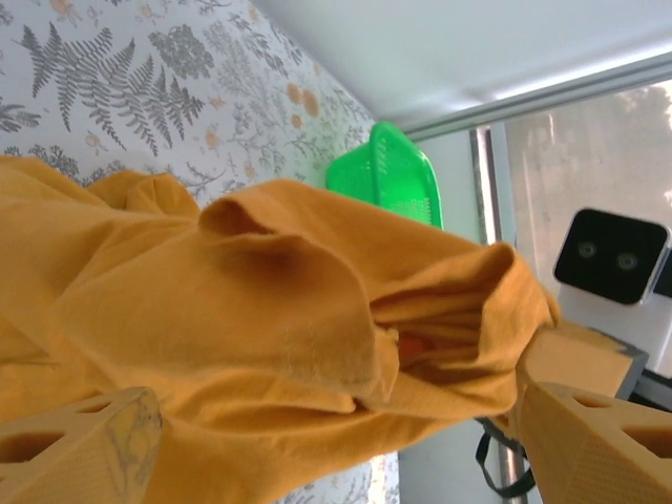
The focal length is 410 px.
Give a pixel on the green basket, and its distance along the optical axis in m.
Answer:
(391, 173), 0.723 m

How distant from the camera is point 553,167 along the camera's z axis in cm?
75.6

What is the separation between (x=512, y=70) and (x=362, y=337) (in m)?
0.761

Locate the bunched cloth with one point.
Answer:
[243, 305]

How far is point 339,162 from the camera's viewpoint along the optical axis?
1.934 feet

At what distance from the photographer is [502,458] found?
29.03 inches

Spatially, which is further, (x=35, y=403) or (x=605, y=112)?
(x=605, y=112)

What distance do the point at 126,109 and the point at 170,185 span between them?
0.077m

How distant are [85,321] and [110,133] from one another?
23.5 cm

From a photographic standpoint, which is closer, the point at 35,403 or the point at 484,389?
the point at 484,389

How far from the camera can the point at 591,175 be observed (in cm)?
72.0

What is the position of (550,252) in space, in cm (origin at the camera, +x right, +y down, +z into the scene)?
(39.5, 0.1, 73.9)

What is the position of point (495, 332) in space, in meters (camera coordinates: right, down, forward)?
(0.050, 0.024, 0.125)

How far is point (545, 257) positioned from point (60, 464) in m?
0.804

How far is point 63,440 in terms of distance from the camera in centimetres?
6.9

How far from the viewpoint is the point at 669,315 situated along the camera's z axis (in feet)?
0.612

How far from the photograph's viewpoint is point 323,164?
0.604 metres

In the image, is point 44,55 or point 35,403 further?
point 44,55

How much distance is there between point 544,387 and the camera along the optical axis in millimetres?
85
